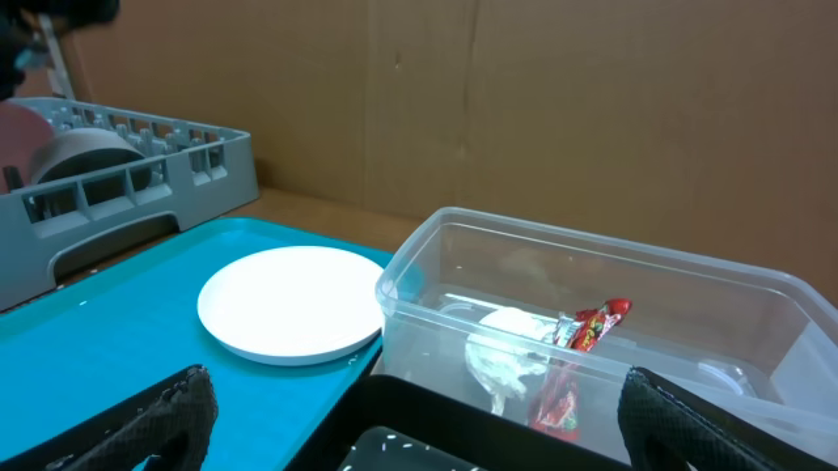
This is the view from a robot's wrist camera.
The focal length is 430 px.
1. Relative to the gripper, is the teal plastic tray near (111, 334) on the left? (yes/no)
Yes.
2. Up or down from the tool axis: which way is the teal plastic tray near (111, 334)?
Down.
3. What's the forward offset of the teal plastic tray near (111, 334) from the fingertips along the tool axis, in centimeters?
22.8 centimeters.
